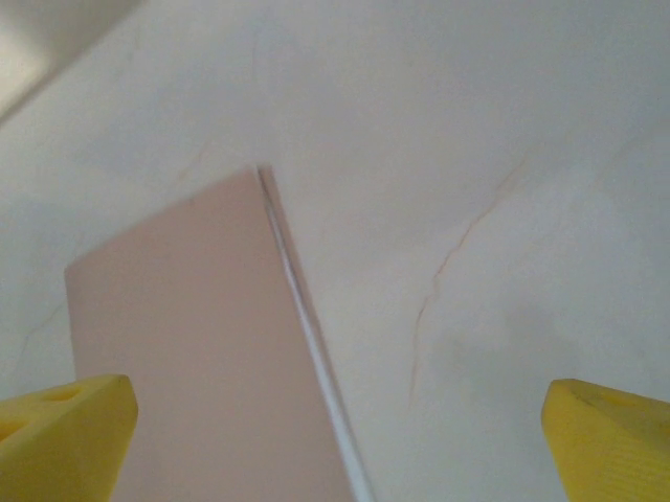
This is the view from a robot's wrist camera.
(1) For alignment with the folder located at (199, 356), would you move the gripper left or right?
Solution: left
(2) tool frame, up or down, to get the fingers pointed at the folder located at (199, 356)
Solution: down
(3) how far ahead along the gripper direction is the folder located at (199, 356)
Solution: 7.8 in
